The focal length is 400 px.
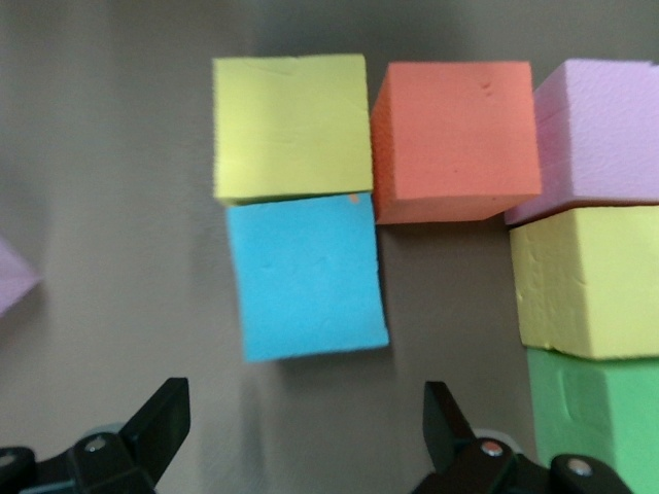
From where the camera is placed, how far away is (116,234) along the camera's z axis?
21.3 centimetres

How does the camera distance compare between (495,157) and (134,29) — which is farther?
(134,29)

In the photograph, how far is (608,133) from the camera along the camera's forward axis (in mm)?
164

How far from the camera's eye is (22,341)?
8.11 inches

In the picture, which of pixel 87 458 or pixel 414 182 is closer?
pixel 87 458

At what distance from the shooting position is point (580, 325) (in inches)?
6.51

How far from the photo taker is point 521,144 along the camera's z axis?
0.165 meters

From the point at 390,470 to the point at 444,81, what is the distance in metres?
0.190

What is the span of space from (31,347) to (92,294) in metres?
0.040

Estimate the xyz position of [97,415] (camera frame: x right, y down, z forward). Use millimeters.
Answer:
(-121, 84, 204)

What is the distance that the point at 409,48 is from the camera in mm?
230

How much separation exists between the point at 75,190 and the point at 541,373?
0.265m

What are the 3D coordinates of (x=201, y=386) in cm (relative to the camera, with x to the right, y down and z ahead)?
(-6.8, 7.0, 20.7)

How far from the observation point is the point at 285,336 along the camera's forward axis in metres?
0.153

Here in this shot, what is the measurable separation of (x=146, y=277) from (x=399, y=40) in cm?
19.5

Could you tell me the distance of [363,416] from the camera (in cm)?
20.9
